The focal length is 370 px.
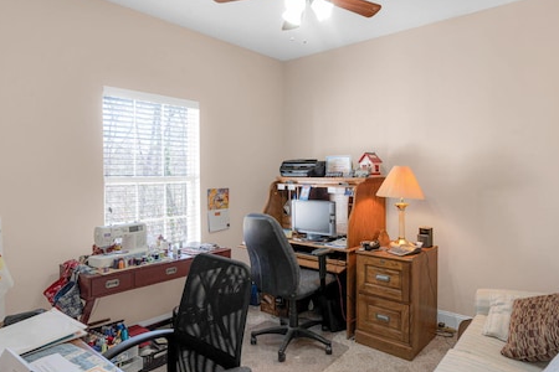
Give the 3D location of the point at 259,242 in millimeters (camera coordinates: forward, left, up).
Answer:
(2793, 145, -418)

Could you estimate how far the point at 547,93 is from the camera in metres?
2.63

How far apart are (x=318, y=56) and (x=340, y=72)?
1.25ft

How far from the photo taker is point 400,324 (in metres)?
2.75

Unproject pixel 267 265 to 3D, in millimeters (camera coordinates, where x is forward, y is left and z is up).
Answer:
(2822, 80, -600)

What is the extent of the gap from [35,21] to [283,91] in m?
2.51

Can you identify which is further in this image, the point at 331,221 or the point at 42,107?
the point at 331,221

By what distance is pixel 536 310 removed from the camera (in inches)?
75.6

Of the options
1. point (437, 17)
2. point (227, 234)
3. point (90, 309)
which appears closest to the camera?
point (90, 309)

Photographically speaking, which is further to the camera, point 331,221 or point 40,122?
point 331,221

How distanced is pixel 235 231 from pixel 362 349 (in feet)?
5.62

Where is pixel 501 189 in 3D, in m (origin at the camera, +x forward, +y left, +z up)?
(2.87, -1.78, -0.02)

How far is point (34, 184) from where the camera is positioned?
104 inches

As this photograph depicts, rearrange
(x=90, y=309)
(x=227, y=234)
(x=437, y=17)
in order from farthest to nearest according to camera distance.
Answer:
1. (x=227, y=234)
2. (x=437, y=17)
3. (x=90, y=309)

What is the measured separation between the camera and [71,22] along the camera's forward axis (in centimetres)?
275

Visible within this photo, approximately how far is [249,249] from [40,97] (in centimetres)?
183

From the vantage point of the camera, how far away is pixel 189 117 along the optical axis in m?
3.56

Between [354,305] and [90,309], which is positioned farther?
[354,305]

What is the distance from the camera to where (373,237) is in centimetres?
339

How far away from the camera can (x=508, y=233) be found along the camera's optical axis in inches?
112

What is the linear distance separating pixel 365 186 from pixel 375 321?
111 centimetres

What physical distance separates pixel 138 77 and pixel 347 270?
2361 mm

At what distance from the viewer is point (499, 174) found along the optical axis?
287 cm
